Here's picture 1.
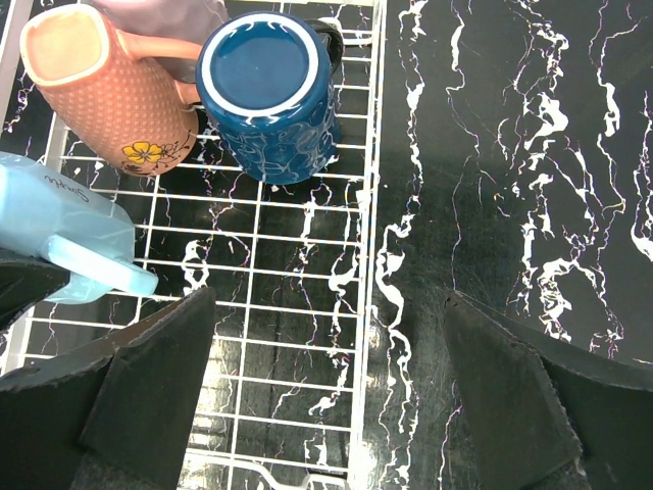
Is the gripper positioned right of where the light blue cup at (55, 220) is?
Yep.
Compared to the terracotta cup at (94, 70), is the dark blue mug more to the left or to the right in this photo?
Right.
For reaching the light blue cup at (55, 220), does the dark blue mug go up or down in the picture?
Down.
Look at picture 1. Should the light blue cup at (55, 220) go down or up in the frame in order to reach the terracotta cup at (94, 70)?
Up.
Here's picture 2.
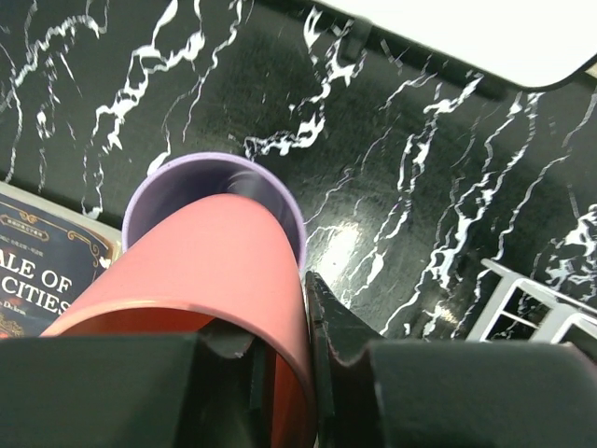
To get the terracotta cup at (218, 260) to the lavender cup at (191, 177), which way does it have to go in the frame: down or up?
Up.
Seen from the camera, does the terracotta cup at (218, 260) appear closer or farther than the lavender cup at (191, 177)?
Closer.
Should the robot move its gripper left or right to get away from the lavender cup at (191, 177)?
Right.
